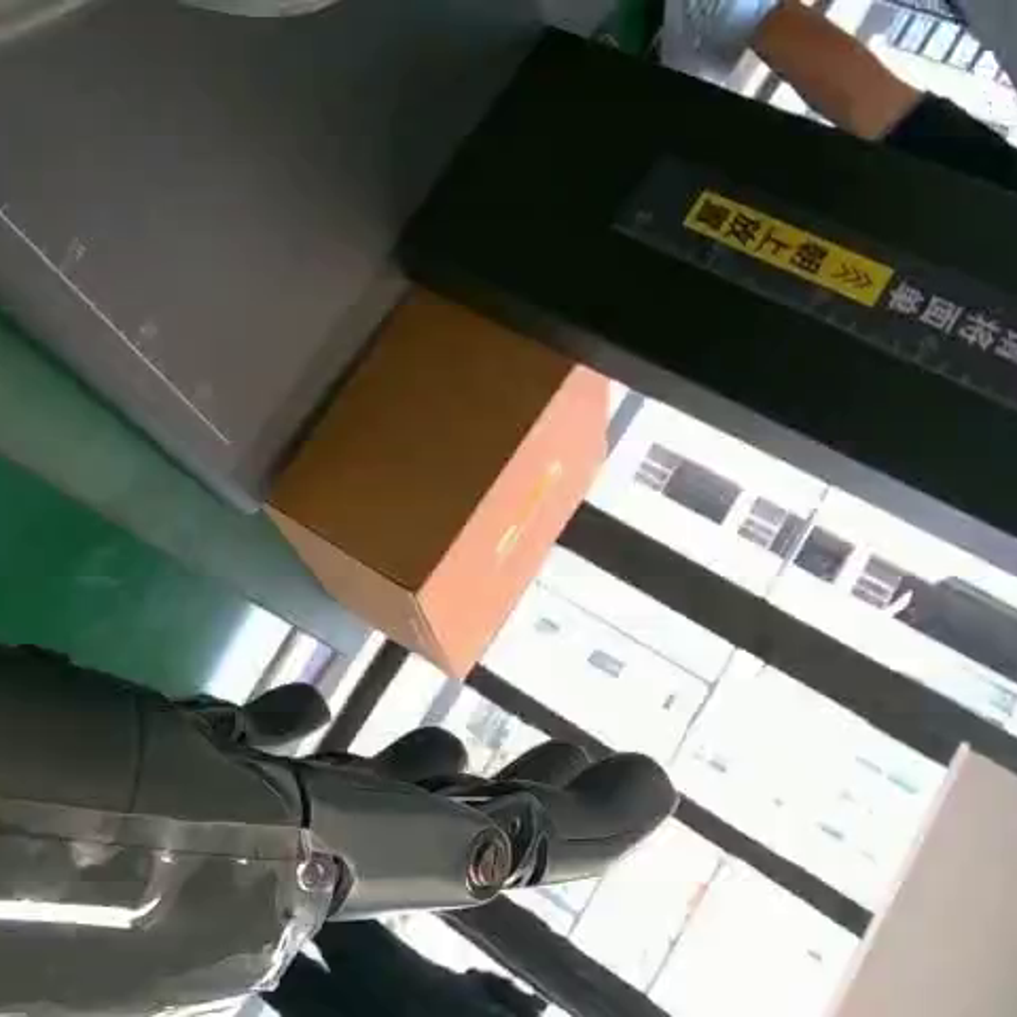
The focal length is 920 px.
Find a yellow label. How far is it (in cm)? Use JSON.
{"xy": [791, 248], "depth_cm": 41.7}
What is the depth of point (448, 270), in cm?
45.7
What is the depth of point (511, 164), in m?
0.457
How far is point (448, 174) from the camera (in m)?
0.464
